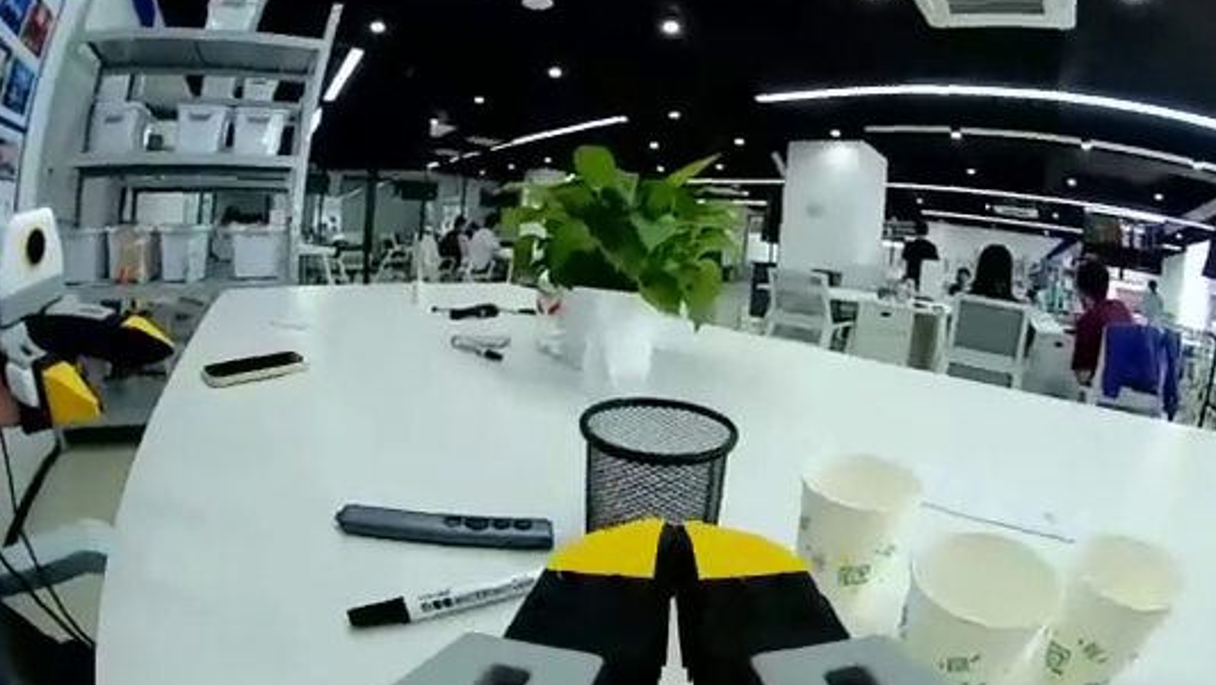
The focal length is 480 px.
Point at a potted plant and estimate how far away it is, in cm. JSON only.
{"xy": [633, 245], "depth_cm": 63.9}
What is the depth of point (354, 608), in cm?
17.0
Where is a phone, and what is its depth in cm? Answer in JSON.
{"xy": [263, 366], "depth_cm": 48.3}
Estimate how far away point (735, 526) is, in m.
0.329
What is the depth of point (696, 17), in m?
3.201
